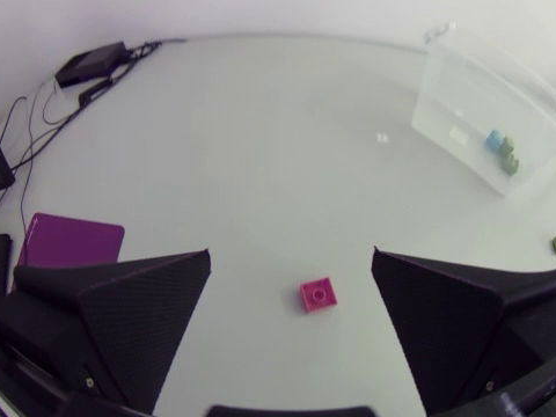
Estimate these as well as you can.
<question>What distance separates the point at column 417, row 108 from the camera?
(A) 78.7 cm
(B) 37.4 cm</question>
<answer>(B) 37.4 cm</answer>
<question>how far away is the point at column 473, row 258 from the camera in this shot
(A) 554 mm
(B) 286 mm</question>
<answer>(B) 286 mm</answer>
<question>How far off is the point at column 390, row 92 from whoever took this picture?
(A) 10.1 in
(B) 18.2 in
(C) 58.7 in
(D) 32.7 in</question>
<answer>(B) 18.2 in</answer>
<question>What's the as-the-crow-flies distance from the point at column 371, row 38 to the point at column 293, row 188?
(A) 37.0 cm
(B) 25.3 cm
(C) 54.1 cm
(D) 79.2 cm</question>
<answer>(C) 54.1 cm</answer>
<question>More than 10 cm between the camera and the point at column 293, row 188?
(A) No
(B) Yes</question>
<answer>(B) Yes</answer>
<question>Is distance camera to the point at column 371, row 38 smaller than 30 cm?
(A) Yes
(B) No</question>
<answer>(B) No</answer>
